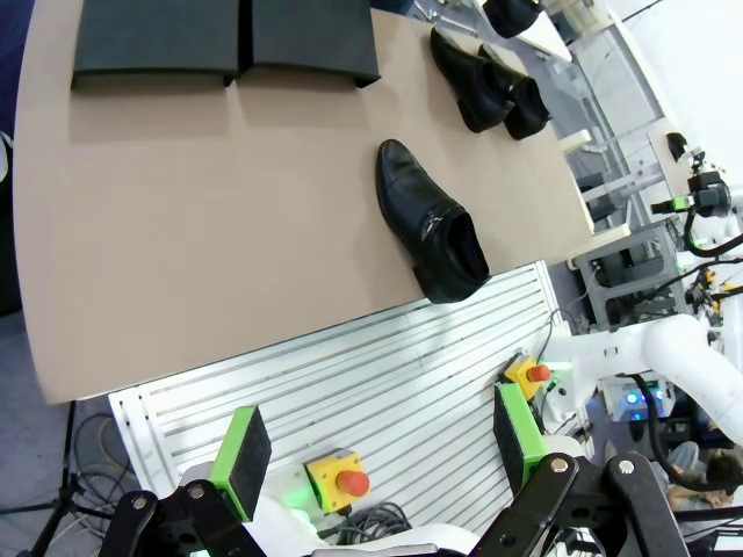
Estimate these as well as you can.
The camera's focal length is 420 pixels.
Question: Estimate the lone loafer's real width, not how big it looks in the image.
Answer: Approximately 10.2 centimetres.

